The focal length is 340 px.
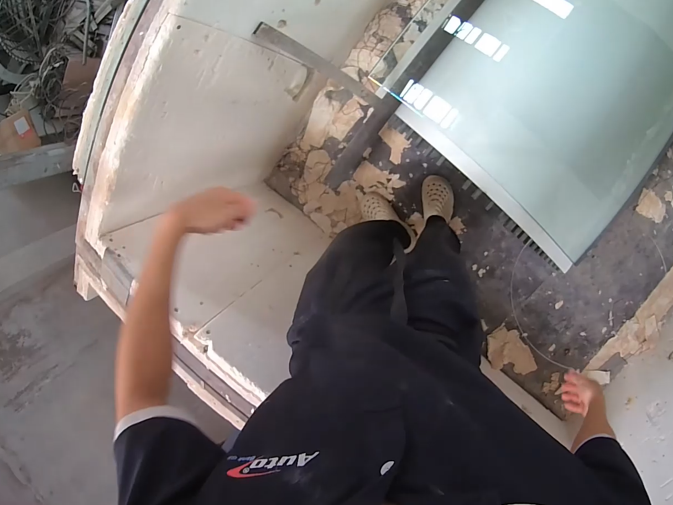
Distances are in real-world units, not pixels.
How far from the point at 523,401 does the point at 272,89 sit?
5.427ft

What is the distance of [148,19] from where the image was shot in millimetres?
486

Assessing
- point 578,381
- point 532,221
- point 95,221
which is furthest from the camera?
point 532,221

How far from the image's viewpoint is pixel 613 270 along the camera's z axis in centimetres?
115.4

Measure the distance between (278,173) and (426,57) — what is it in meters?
0.81

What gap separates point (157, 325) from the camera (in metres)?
0.35

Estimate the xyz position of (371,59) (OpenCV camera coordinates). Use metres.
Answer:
(0.140, -0.777, 1.208)

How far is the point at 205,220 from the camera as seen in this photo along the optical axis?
42.2 cm

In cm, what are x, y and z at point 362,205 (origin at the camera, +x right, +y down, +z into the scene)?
(10.5, -19.5, 139.2)

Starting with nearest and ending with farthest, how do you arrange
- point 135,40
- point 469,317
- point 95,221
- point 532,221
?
point 469,317 < point 135,40 < point 95,221 < point 532,221

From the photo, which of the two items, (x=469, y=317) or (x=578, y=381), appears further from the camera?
(x=578, y=381)

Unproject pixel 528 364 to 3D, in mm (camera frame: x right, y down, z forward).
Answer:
(918, 529, 1375)

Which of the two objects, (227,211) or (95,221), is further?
(95,221)

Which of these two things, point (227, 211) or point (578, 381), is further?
point (578, 381)

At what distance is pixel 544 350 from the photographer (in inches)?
53.64

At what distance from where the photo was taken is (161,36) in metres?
0.50

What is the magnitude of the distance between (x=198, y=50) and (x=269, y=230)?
71.1cm

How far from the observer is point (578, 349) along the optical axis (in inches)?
51.49

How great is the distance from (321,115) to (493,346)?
1273 mm

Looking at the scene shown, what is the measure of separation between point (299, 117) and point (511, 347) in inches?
54.23

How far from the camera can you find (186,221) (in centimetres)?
39.4

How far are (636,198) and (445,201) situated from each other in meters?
0.90

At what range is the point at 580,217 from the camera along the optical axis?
147.3 centimetres
